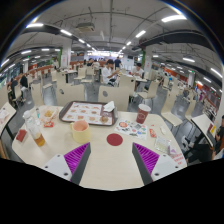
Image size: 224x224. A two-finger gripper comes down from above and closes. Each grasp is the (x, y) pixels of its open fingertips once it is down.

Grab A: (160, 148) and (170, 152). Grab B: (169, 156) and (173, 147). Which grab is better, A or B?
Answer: B

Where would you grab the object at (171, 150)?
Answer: [[167, 150], [177, 153]]

